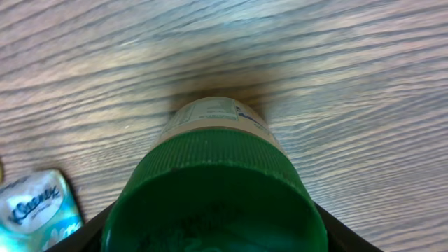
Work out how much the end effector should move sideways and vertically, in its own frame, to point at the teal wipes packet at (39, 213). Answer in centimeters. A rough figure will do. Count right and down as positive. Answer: (-11, 3)
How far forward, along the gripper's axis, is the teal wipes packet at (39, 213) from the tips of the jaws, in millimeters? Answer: 28
